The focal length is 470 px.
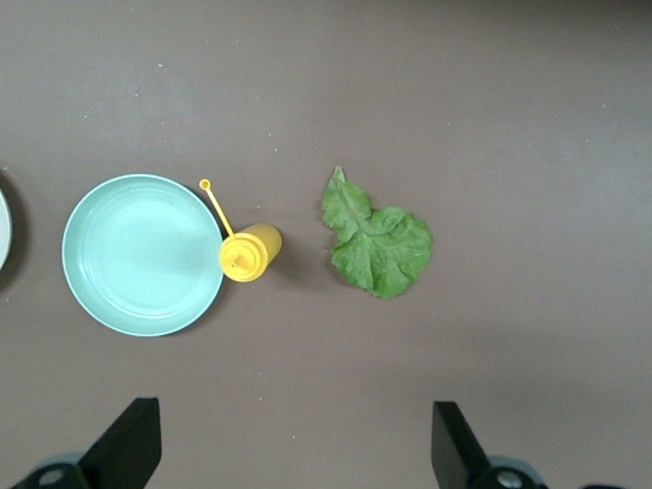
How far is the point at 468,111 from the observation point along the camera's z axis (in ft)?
1.863

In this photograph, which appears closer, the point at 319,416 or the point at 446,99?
the point at 446,99

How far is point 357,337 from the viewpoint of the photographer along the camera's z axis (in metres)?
0.598

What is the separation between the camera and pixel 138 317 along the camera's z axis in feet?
1.910

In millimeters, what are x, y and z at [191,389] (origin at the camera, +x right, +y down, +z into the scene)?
(-175, 189, 606)

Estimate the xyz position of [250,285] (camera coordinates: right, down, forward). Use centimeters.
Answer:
(-9.6, 5.2, 59.1)

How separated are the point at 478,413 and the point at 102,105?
24.34 inches

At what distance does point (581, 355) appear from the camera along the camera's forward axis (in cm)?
59.8

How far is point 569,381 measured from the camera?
1.974 feet

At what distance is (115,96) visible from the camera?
569mm

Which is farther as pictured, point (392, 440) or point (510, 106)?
point (392, 440)

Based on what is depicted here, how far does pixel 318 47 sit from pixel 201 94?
6.08 inches

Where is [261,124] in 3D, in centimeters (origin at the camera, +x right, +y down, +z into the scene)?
(-7.9, -14.8, 57.1)

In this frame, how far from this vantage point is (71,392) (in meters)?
0.607

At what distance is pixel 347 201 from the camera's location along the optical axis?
0.567 m

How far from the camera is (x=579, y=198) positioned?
578 mm

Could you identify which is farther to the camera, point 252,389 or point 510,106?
point 252,389

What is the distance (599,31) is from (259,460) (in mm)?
693

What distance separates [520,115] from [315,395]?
439mm

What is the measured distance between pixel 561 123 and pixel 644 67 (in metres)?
0.120

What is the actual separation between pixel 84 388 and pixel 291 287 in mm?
303
